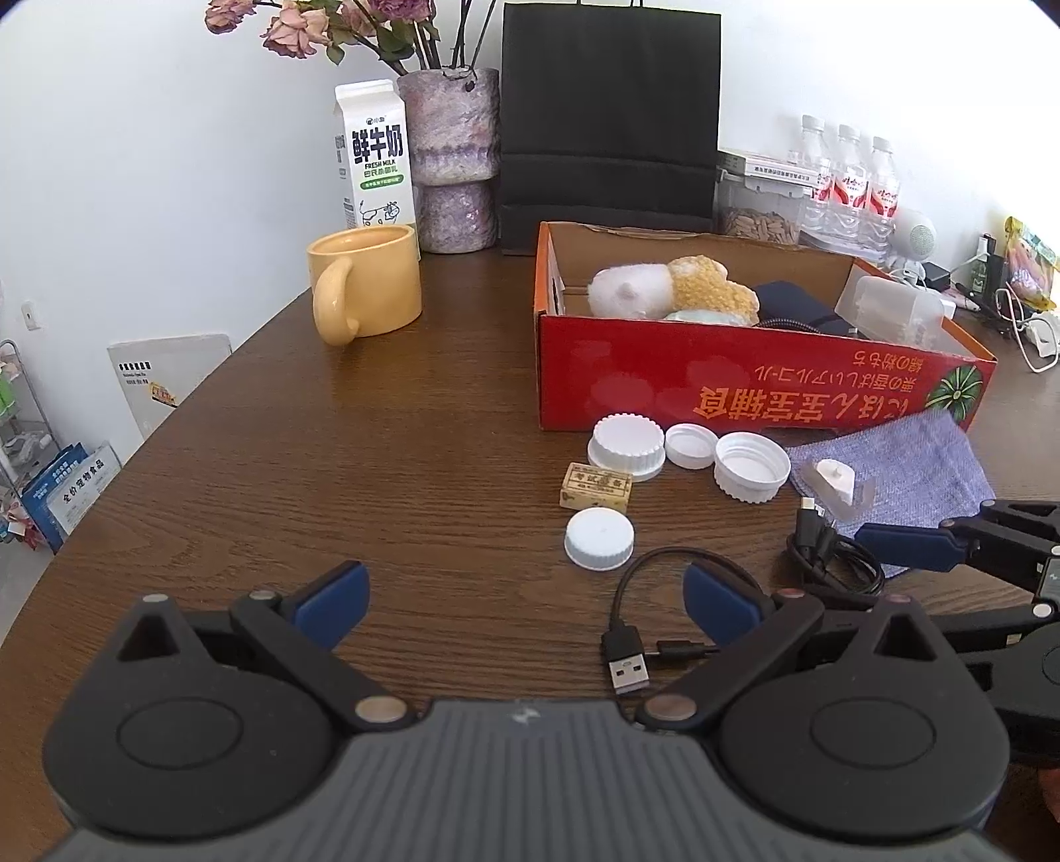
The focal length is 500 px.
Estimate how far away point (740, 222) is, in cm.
51.6
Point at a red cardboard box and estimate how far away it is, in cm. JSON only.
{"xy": [729, 392], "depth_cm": 25.5}
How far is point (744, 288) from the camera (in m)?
0.33
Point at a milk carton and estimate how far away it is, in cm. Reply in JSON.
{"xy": [374, 156], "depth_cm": 46.8}
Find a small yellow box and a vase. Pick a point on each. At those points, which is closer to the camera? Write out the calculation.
Small yellow box: at (595, 488), depth ≈ 22.5 cm
Vase: at (454, 160), depth ≈ 50.7 cm
Depths: 22.5 < 50.7
Closer: small yellow box
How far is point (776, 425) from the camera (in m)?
0.27
